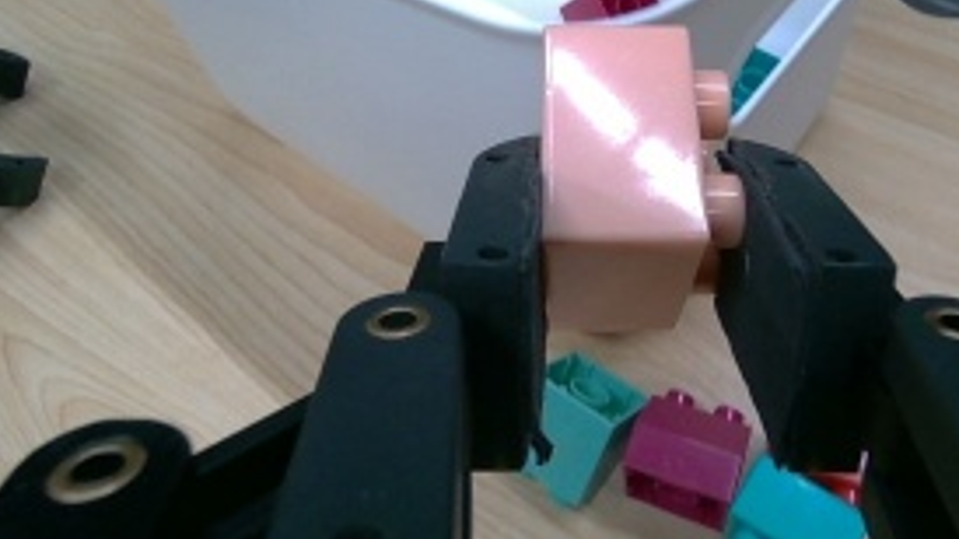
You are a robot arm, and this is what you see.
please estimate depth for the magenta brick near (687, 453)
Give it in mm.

211 millimetres.

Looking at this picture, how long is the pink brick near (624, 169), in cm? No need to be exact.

4 centimetres.

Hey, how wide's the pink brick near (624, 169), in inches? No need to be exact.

1 inch.

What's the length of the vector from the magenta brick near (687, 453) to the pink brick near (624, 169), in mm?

143 millimetres.

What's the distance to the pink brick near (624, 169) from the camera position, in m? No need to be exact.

0.09 metres.

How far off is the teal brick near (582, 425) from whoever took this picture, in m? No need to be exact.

0.22 metres.

